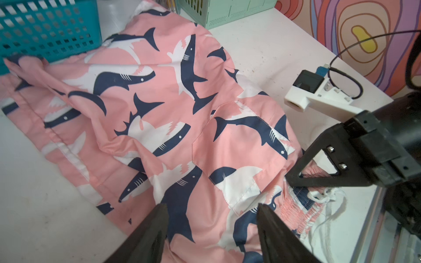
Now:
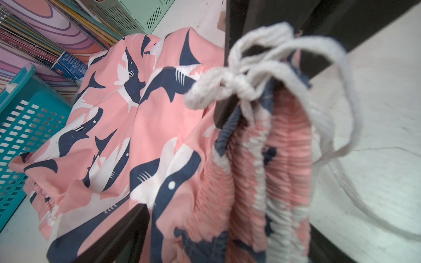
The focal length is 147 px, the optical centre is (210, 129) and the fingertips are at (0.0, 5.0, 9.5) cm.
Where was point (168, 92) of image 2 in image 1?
[262, 139]
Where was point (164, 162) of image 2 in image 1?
[240, 174]
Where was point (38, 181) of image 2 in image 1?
[92, 118]
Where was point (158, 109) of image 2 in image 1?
[248, 141]
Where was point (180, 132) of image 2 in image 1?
[265, 168]
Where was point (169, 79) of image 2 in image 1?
[264, 131]
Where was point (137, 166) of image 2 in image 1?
[222, 167]
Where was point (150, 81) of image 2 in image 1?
[239, 111]
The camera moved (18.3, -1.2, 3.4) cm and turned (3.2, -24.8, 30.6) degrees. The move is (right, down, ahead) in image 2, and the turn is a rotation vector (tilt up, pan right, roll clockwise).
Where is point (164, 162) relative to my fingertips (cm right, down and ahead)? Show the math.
Match in image 1: (240, 174)
Lens distortion: small
Corrected for the turn = (240, 174) rotated by (-3.2, 24.8, -30.6) degrees = (345, 148)
Disparity in x = 345 - 164 = 181 px
Pixels from centre = 345 - 210 = 135 px
Depth = (focal length × move right - pixels from centre × move ahead) / disparity = (147 × 18.3 - 135 × 3.4) / 181 = (2690.1 - 459) / 181 = 2231.1 / 181 = 12.3 cm
Right of the camera ≈ -3.9 cm
Down from the camera ≈ 2.6 cm
From the fingertips = (right, down, depth) - fingertips = (-3.9, 2.6, 12.3) - (0.0, 5.0, 9.5) = (-3.9, -2.4, 2.8) cm
Between the fingers? no
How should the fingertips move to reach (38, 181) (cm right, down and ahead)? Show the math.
Match in image 1: (92, 118)
Lens distortion: small
Corrected for the turn = (92, 118) rotated by (-3.2, 24.8, -30.6) degrees = (181, 163)
Disparity in x = 181 - 38 = 143 px
Pixels from centre = 181 - 210 = -29 px
Depth = (focal length × move right - pixels from centre × move ahead) / disparity = (147 × 18.3 - (-29) × 3.4) / 143 = (2690.1 - (-98.6)) / 143 = 2788.7 / 143 = 19.5 cm
Right of the camera ≈ -23.0 cm
Down from the camera ≈ 6.5 cm
From the fingertips = (right, down, depth) - fingertips = (-23.0, 6.5, 19.5) - (0.0, 5.0, 9.5) = (-23.0, 1.5, 10.0) cm
Between the fingers? no
